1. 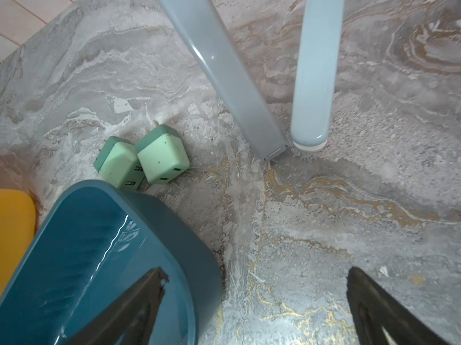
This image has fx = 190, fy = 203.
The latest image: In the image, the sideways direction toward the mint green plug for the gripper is left.
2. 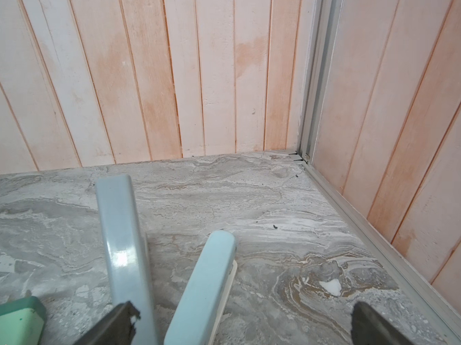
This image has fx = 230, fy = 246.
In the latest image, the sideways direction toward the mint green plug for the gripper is left.
